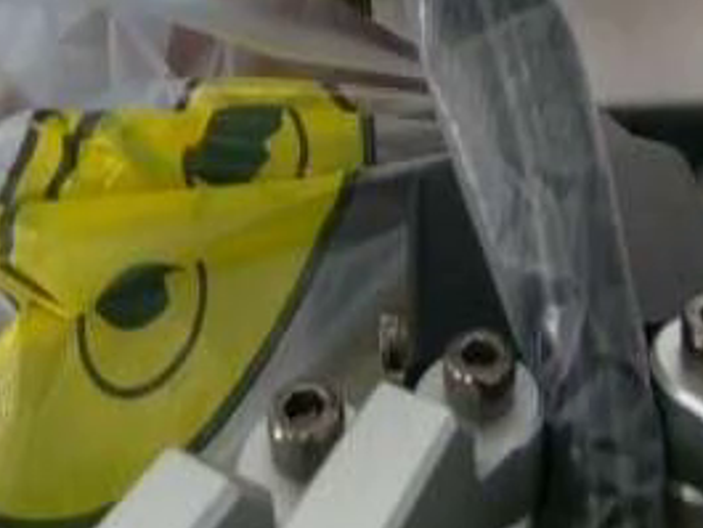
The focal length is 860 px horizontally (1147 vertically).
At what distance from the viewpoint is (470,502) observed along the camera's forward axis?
8.2cm

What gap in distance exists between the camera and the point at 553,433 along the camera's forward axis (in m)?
0.091

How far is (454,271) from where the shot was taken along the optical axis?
0.104 meters

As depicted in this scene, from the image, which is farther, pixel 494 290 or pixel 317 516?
pixel 494 290

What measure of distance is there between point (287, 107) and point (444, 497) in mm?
68

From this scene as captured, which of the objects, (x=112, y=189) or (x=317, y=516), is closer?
(x=317, y=516)

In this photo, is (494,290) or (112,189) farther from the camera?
(112,189)

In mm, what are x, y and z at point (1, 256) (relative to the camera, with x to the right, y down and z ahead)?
(-52, -1, 135)

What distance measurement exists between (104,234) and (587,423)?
0.252ft

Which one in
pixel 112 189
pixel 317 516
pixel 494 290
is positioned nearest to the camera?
pixel 317 516

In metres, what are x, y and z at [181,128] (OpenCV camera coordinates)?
(-0.026, -0.016, 0.133)

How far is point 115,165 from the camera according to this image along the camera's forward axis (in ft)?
0.436

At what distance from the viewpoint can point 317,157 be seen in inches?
5.08

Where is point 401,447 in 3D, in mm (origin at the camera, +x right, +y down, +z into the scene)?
(5, 12, 75)

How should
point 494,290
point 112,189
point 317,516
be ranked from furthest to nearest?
point 112,189 → point 494,290 → point 317,516

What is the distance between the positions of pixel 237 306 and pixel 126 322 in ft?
0.056

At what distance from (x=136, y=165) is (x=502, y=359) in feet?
0.220

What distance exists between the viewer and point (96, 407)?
0.448ft

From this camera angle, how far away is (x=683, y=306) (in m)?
0.096

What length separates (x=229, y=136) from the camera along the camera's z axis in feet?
0.432

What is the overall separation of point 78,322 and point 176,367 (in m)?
0.016

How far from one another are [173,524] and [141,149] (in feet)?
0.219

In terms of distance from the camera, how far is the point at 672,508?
3.56 inches
